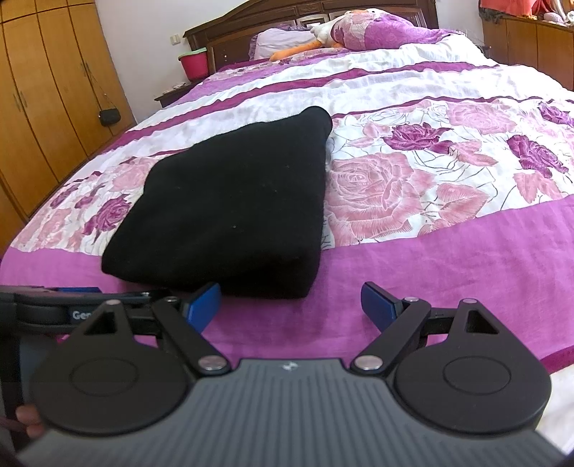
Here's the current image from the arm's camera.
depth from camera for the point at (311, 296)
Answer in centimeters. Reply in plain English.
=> The camera sees the point at (311, 296) at a depth of 17.0 centimeters.
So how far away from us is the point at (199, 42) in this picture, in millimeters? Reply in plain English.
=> The z-distance from the camera to the point at (199, 42) is 1829 millimeters.
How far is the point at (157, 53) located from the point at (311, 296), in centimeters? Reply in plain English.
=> The point at (311, 296) lies at a distance from the point at (157, 53) of about 271.7 centimeters.
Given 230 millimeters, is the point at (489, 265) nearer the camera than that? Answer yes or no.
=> yes
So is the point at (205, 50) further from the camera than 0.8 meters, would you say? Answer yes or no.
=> yes
